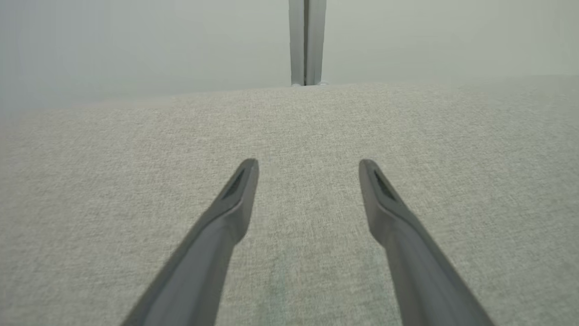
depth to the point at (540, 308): 117 millimeters
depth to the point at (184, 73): 561 millimeters
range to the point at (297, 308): 123 millimeters
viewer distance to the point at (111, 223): 162 millimeters
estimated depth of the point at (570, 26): 606 millimeters
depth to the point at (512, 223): 151 millimeters
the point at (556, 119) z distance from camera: 245 millimeters
